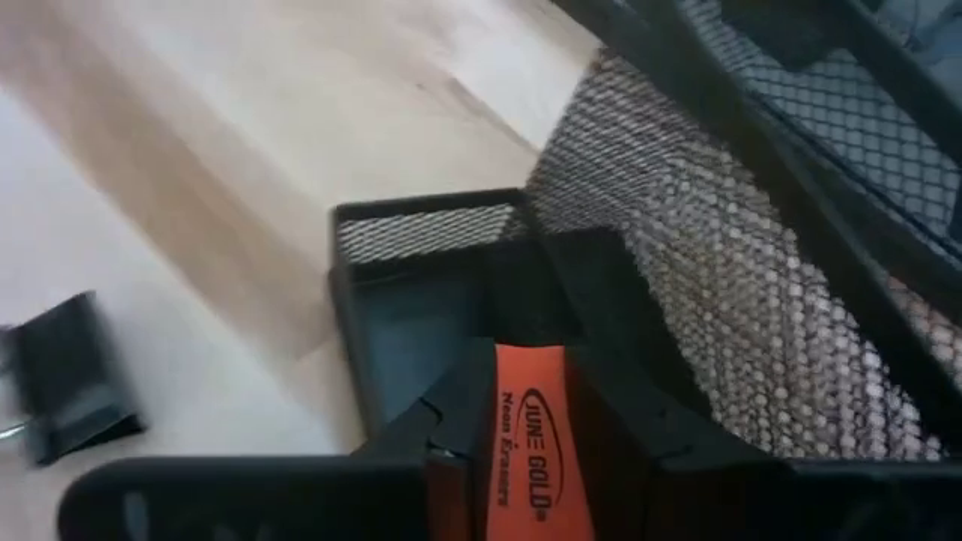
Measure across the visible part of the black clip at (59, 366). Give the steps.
True size ~ 3.2 cm
Opposite edges: (40, 315), (90, 447)
Size in the image = sqrt((90 - 40)**2 + (447 - 315)**2) = 141 px
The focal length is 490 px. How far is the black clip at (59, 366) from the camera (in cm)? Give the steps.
Depth = focal length * true size / size in the image = 490 * 3.2 / 141 = 11.1 cm
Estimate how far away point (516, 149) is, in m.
0.198
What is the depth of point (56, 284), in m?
0.125
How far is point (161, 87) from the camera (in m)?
0.164
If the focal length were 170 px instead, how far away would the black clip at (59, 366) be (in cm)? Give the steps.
Depth = focal length * true size / size in the image = 170 * 3.2 / 141 = 3.9 cm
